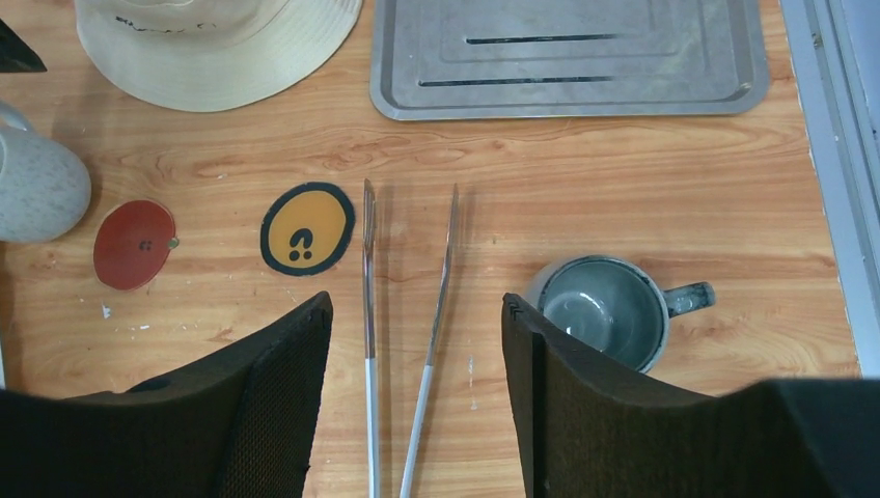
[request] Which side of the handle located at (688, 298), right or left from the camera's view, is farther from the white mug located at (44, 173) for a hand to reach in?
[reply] right
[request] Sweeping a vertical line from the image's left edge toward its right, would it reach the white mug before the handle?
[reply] yes
